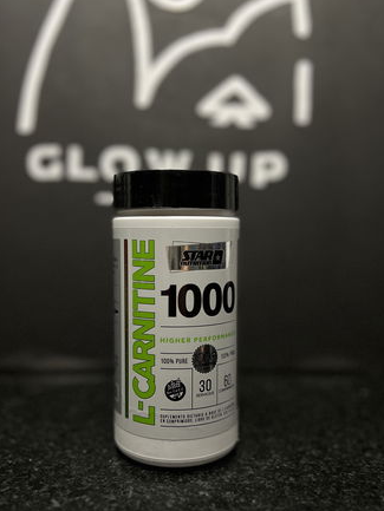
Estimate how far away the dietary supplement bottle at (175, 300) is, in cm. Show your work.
Endpoints: (175, 169), (175, 467)
Real span: about 15.6 cm
Apparent span = 467 - 169 = 298 px
Focal length: about 470 px
Distance = focal length * real span / apparent span = 470 * 15.6 / 298 = 24.6 cm
